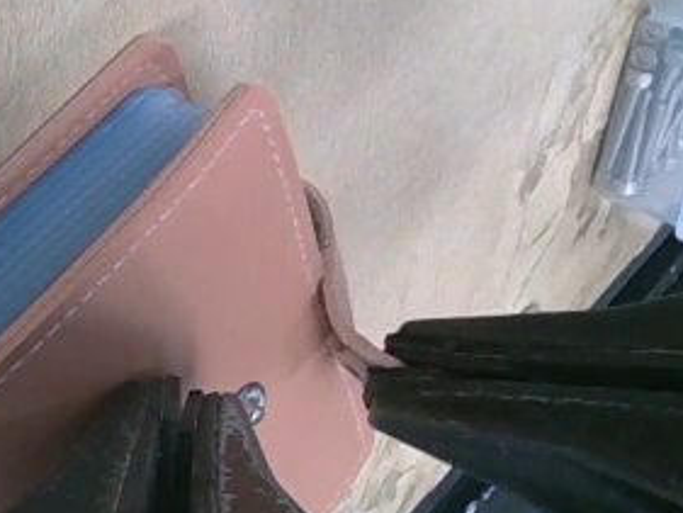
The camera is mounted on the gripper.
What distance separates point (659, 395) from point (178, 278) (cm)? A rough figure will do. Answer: They're about 7 centimetres apart.
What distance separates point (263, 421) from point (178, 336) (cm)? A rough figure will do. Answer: They're about 3 centimetres apart.
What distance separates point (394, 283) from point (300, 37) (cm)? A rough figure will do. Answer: They're about 9 centimetres apart.
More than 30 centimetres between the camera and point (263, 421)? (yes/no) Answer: no
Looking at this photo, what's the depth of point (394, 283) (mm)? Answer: Depth: 264 millimetres.
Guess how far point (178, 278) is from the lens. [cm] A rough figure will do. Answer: Point (178, 278) sits about 14 centimetres away.
